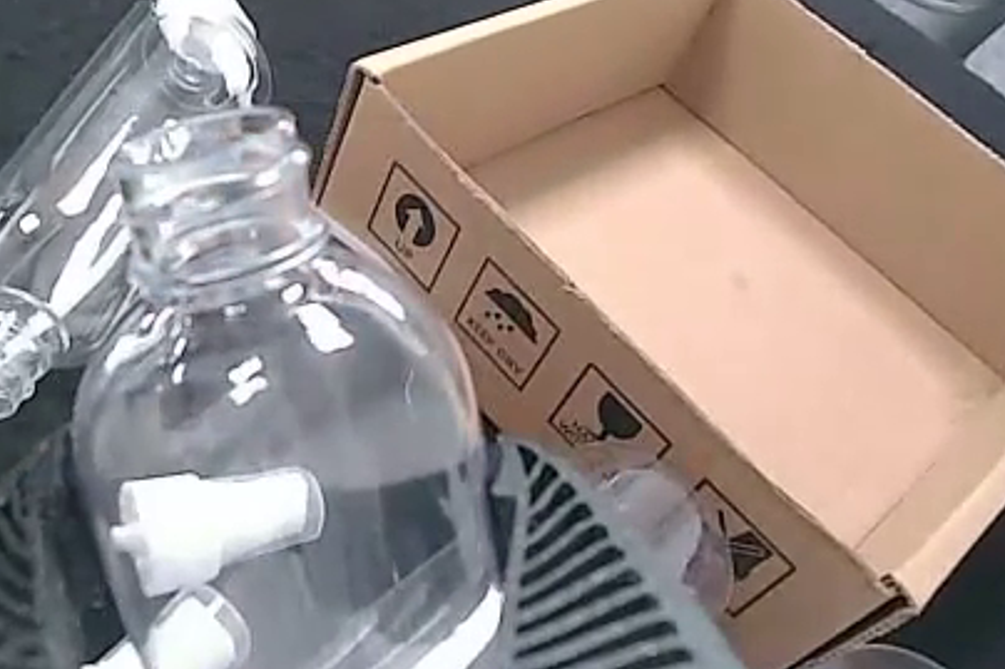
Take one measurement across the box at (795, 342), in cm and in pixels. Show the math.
True size ≈ 16.0 cm
Edge pixels: (426, 40), (1002, 511)
Size in pixels = √((1002 - 426)² + (511 - 40)²) = 744 px
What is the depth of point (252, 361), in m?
0.110
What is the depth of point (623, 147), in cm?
35.4
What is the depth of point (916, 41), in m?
0.455
